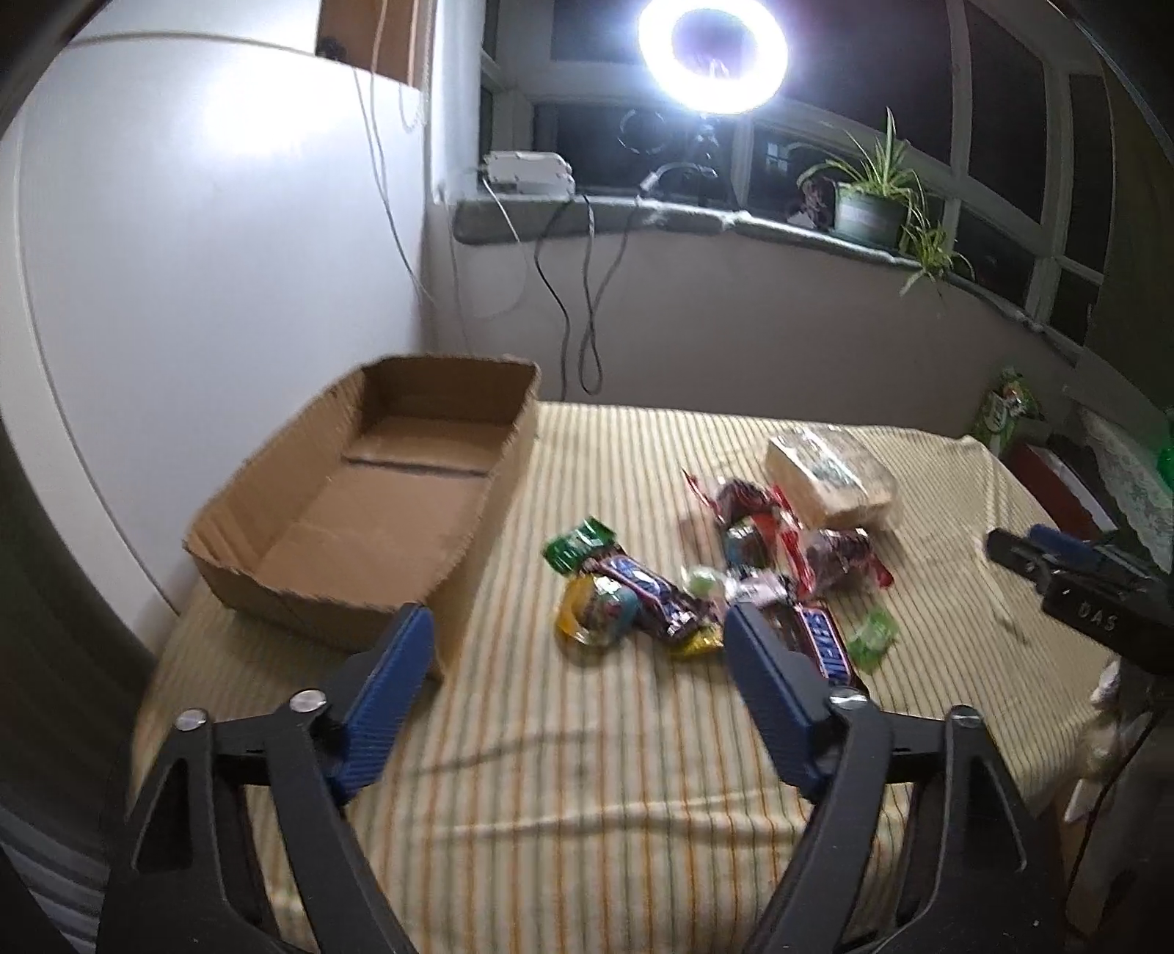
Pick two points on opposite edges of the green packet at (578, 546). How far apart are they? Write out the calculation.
True size ≈ 4.8 cm
Edge pixels: (548, 564), (610, 529)
Size in pixels = √((610 - 548)² + (564 - 529)²) = 71 px
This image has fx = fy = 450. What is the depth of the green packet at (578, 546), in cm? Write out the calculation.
Distance from the camera = focal length × true size / size in pixels = 450 × 4.8 / 71 = 30.4 cm
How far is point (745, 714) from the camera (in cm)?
19.7
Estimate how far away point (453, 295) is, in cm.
67.2
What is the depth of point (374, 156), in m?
0.398
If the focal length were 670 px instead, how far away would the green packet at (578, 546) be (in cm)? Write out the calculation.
Distance from the camera = focal length × true size / size in pixels = 670 × 4.8 / 71 = 45.3 cm
